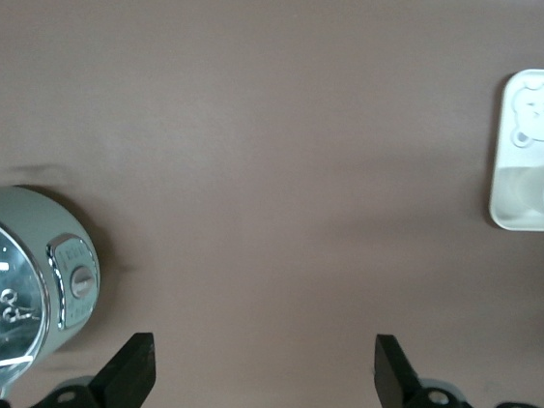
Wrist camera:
The 3D distance between point (139, 25) and the pale green pot at (34, 268) comes to 34.1 centimetres.
The 3D distance between point (224, 115) and point (436, 154) comes to 30.5 centimetres.
The 3D distance between point (477, 256) and point (530, 35) comes to 31.5 centimetres.
The 3D distance between point (153, 176) and point (172, 6) comes to 23.4 centimetres.
The z-distance from the camera to the pale green pot at (34, 268) is 43.2 centimetres.
Relative to the camera, point (139, 25) sits at a depth of 52.3 centimetres.
As far as I can tell, point (153, 176) is 55.1 centimetres from the camera.
